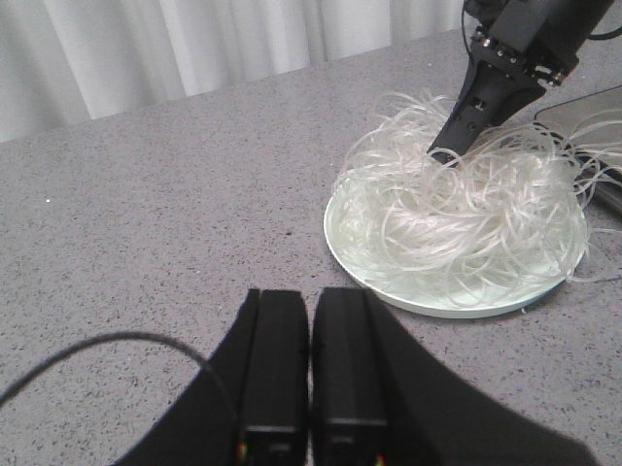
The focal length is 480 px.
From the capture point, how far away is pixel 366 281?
31.3cm

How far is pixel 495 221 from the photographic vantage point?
11.66 inches

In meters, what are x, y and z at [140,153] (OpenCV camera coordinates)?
(-0.192, -0.065, 0.537)

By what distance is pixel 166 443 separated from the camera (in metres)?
0.065

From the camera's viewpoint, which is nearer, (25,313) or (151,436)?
(151,436)

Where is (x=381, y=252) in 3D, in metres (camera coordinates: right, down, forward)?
(0.045, 0.027, 0.310)

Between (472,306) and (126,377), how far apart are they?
22.0cm

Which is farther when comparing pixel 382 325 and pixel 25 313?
pixel 25 313

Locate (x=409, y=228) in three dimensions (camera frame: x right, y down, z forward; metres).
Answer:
(0.063, 0.011, 0.305)

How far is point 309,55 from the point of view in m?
0.678

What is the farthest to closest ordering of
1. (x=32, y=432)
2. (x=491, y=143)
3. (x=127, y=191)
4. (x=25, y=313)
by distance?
(x=127, y=191), (x=25, y=313), (x=491, y=143), (x=32, y=432)

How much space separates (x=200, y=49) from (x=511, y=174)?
45.5cm

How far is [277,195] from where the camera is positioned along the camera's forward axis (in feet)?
1.441

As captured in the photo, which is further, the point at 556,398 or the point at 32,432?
the point at 32,432

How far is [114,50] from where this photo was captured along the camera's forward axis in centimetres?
60.9

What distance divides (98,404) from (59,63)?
47.2cm

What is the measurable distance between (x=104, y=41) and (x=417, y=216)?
1.587 feet

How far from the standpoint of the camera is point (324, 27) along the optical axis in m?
0.680

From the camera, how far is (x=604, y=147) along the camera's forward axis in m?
0.365

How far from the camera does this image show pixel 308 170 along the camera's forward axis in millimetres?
466

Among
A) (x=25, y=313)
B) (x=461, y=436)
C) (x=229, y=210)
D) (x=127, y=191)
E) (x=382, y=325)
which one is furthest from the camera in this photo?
(x=127, y=191)

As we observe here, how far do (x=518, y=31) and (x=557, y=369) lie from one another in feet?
0.629

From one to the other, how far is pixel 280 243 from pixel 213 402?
312 mm
